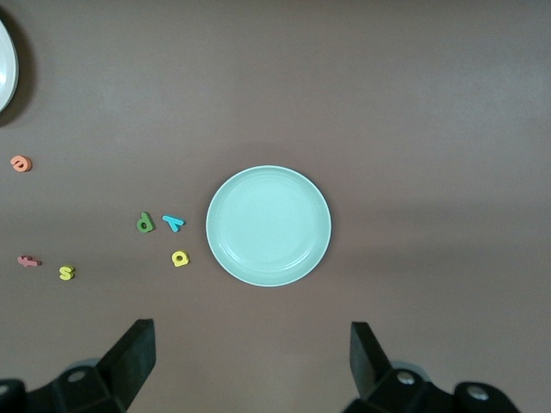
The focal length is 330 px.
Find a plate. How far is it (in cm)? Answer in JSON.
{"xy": [269, 218], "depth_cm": 54.8}
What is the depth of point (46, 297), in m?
0.591
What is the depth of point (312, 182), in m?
0.516
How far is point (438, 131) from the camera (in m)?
0.518
